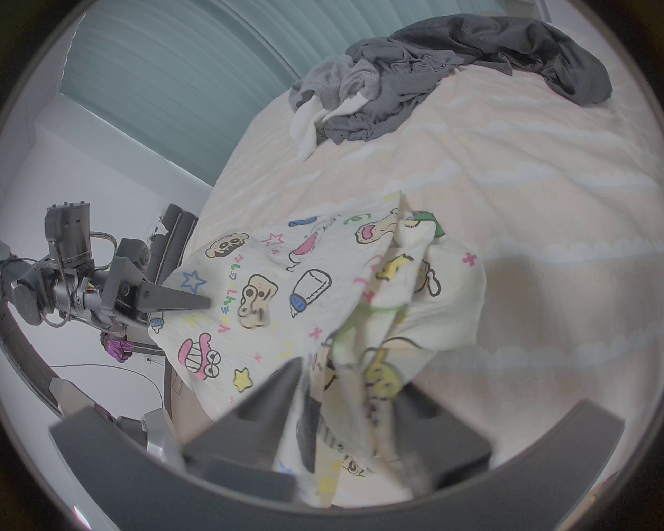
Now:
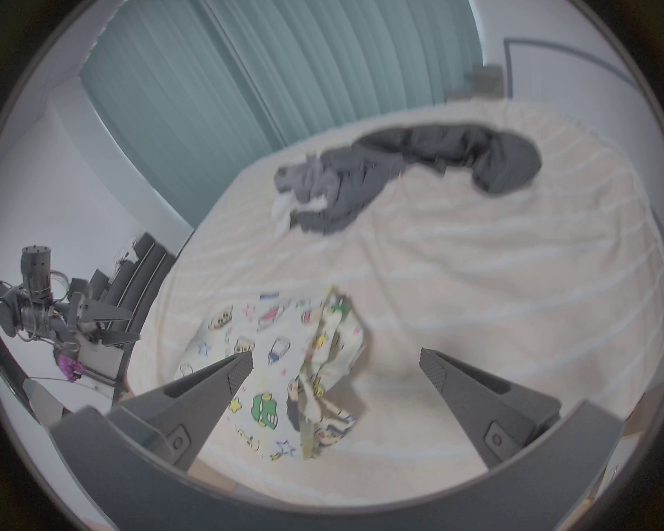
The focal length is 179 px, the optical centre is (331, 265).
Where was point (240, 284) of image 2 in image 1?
[259, 224]
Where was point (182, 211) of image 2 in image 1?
[203, 176]
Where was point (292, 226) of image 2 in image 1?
[319, 142]
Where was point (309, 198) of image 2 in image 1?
[338, 101]
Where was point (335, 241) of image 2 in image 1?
[386, 143]
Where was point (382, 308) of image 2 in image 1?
[487, 228]
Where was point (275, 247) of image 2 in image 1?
[300, 170]
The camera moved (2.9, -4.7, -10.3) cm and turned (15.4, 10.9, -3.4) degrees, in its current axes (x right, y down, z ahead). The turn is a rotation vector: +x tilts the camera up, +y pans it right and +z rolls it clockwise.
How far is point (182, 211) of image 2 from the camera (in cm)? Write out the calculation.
Same point in image 1: (203, 176)
Lens distortion: too large to triangulate
Depth by eye ~ 176.8 cm
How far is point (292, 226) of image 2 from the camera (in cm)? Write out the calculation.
Same point in image 1: (319, 142)
Lens distortion: too large to triangulate
Depth by eye ~ 42.6 cm
